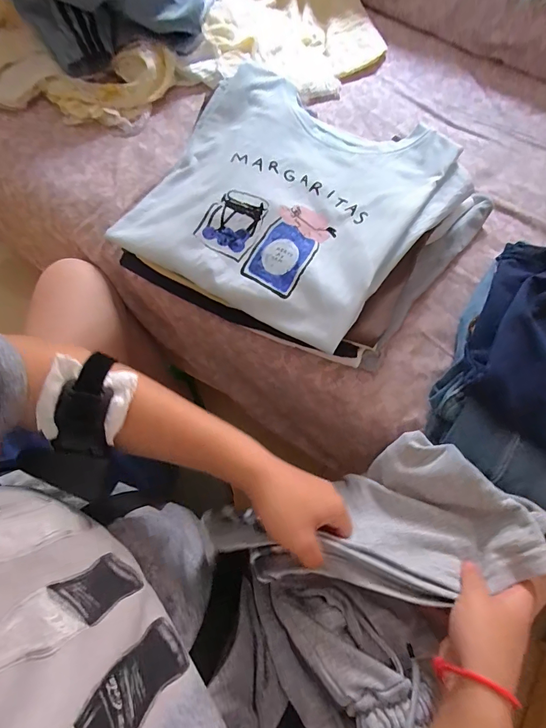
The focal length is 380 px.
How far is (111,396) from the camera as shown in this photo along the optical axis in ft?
0.948

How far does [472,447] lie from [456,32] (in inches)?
31.61

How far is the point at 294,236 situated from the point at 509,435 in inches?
12.16

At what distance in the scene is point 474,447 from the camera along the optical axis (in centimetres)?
38.8

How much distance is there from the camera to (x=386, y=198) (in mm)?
462

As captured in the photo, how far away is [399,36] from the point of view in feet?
2.282

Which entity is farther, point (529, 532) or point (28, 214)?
point (28, 214)

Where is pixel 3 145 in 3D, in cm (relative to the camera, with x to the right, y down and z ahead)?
(-40.9, -33.1, 58.0)

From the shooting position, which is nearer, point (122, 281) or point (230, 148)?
point (230, 148)

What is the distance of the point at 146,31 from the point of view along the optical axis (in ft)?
1.918

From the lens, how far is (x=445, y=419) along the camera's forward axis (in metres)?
0.407

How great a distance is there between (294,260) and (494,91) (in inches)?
21.30

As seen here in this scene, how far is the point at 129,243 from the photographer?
1.488 ft

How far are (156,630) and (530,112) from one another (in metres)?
0.857

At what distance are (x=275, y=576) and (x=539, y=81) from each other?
2.793 ft

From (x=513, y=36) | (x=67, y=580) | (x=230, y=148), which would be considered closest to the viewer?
(x=67, y=580)

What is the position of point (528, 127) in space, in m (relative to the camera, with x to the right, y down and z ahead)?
(0.409, -0.378, 0.612)

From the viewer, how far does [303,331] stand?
0.414 meters

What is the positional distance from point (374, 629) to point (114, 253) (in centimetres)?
54.1

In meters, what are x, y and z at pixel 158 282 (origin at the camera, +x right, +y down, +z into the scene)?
(-0.145, -0.103, 0.483)

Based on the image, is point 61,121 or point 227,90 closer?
point 227,90

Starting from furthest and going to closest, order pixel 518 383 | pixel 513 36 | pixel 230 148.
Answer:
pixel 513 36, pixel 230 148, pixel 518 383

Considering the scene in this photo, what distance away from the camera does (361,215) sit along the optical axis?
17.73 inches
